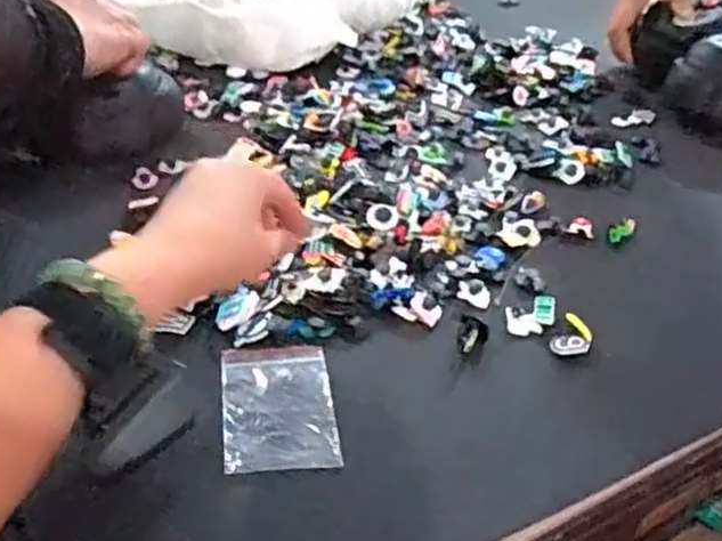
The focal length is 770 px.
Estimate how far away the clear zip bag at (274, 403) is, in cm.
50.1
